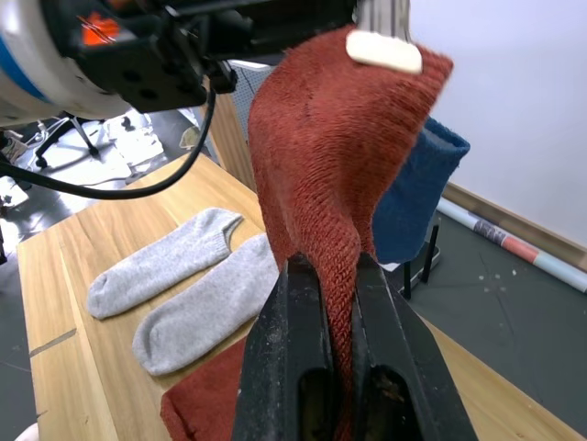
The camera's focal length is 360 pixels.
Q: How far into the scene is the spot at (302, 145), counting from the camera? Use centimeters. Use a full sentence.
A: The distance between the camera and the spot at (302, 145) comes out to 8.7 centimeters.
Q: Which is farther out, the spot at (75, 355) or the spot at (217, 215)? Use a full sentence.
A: Between the spot at (75, 355) and the spot at (217, 215), the one lying at greater depth is the spot at (217, 215).
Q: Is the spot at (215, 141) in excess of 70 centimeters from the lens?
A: No.
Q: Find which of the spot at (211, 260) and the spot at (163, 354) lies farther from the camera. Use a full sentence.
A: Of the spot at (211, 260) and the spot at (163, 354), the one sitting further away is the spot at (211, 260).
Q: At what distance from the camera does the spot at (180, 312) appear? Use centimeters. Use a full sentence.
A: The distance from the camera to the spot at (180, 312) is 35.5 centimeters.
